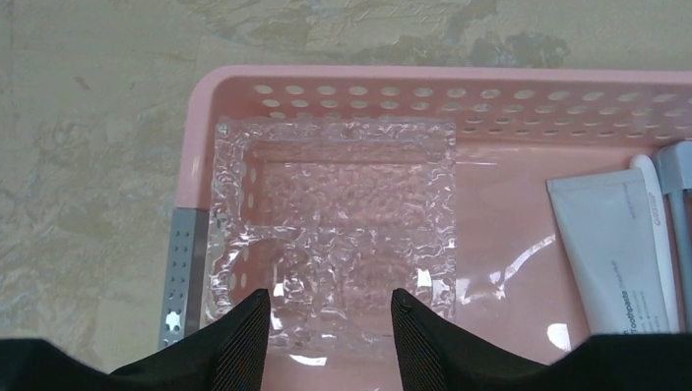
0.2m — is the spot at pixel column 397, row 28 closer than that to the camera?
No.
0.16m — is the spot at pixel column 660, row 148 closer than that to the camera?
No.
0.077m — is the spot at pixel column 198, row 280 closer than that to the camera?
No.
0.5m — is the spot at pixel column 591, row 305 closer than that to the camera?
Yes.
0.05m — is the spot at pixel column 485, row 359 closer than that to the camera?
No.
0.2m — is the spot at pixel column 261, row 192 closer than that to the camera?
No.
